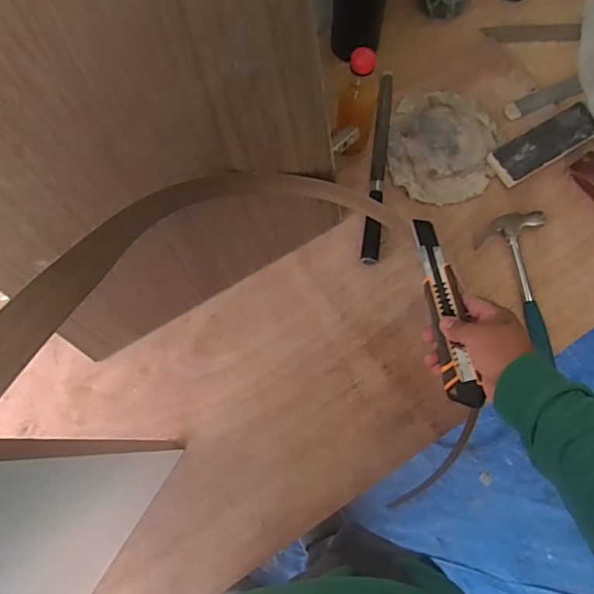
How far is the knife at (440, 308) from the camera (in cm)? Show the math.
Edge pixels: (429, 221), (467, 406)
Physical span parallel to the image plane ≈ 21.8 cm
Span in pixels = √((467 - 429)² + (406 - 221)²) = 189 px
Focal length ≈ 510 px
Depth = focal length × physical span / span in pixels = 510 × 21.8 / 189 = 58.8 cm
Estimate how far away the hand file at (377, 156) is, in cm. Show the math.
Edge pixels: (389, 73), (368, 264)
Physical span parallel to the image plane ≈ 28.9 cm
Span in pixels = √((389 - 368)² + (264 - 73)²) = 192 px
Depth = focal length × physical span / span in pixels = 510 × 28.9 / 192 = 76.8 cm
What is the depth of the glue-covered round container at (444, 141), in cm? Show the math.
Edge pixels: (442, 90), (442, 206)
Physical span parallel to the image plane ≈ 17.6 cm
Span in pixels = 206 - 90 = 116 px
Depth = focal length × physical span / span in pixels = 510 × 17.6 / 116 = 77.4 cm
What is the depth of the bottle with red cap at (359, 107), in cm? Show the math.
Edge pixels: (370, 48), (348, 154)
Physical span parallel to the image plane ≈ 14.9 cm
Span in pixels = √((370 - 348)² + (154 - 48)²) = 108 px
Depth = focal length × physical span / span in pixels = 510 × 14.9 / 108 = 70.4 cm
